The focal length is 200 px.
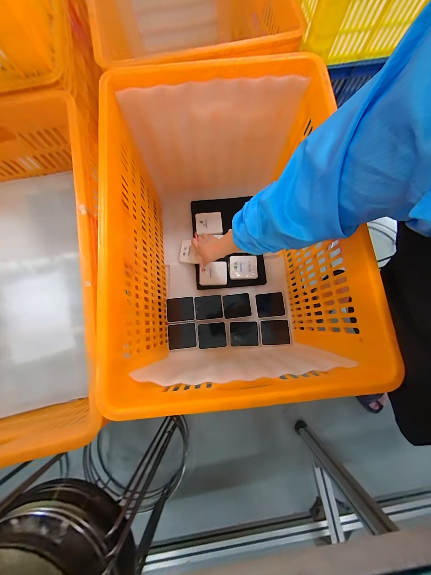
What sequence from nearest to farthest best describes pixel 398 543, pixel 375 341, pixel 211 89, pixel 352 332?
pixel 398 543
pixel 375 341
pixel 352 332
pixel 211 89

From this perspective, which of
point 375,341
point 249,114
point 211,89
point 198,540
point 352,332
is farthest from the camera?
point 198,540

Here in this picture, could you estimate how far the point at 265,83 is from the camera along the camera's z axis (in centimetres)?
44.3

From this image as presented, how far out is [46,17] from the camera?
1.382 ft

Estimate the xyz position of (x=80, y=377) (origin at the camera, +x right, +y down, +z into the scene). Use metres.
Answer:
(-0.335, 0.222, 0.489)

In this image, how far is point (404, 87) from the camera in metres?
0.159

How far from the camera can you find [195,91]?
448 millimetres

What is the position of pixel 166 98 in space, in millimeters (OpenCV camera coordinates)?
(-112, -433, 454)

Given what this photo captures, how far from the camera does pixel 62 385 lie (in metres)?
0.494

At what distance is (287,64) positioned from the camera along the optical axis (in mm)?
420

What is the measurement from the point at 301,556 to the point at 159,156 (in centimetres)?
75.6

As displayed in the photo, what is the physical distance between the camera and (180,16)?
31.44 inches

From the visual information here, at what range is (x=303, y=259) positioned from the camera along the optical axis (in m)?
0.556

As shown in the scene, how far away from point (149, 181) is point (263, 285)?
524 millimetres

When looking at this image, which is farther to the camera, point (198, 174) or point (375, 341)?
point (198, 174)

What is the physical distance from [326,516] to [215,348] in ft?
2.107

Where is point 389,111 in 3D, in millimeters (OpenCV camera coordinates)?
(148, -149, 168)

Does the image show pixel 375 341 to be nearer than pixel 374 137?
No

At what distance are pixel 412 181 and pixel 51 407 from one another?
2.462ft

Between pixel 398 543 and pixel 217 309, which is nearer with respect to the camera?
pixel 398 543

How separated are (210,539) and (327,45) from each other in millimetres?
1522

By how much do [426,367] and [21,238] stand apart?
3.093ft

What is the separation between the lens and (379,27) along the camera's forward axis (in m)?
0.542
